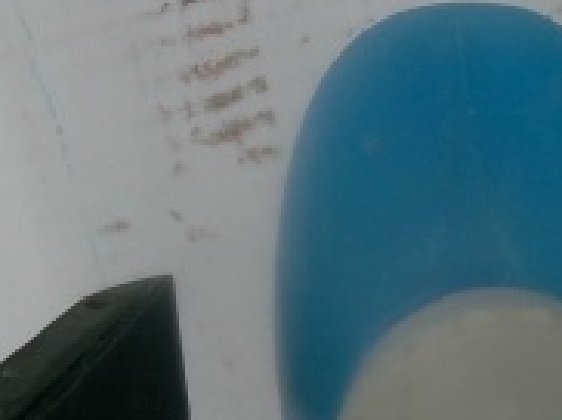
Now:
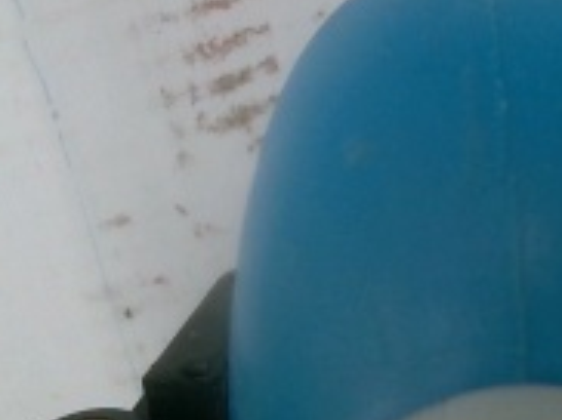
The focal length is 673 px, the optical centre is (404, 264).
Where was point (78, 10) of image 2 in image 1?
[83, 34]
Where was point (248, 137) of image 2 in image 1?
[239, 149]
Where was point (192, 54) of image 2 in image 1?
[189, 74]
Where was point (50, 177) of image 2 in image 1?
[53, 186]
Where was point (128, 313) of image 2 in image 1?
hidden
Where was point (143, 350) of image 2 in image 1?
hidden
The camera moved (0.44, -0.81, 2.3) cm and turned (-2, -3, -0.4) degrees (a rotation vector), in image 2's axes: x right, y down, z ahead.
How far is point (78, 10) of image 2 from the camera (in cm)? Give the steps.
Match in image 1: (83, 34)
Lens distortion: small
Without the rotation = (83, 34) rotated by (2, 3, 0.4) degrees = (123, 11)
Disparity in x = 123 - 78 = 45 px
Pixels from centre = 123 - 404 = -281 px
Depth = (focal length * move right - pixels from centre * move ahead) / disparity = (673 * 0.44 - (-281) * 2.3) / 45 = (296.12 - (-646.3)) / 45 = 942.42 / 45 = 20.9 cm
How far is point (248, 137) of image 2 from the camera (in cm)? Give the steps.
Match in image 1: (239, 149)
Lens distortion: small
Without the rotation = (239, 149) rotated by (2, 3, 0.4) degrees = (276, 125)
Disparity in x = 276 - 248 = 28 px
Pixels from centre = 276 - 404 = -128 px
Depth = (focal length * move right - pixels from centre * move ahead) / disparity = (673 * 0.44 - (-128) * 2.3) / 28 = (296.12 - (-294.4)) / 28 = 590.52 / 28 = 21.1 cm
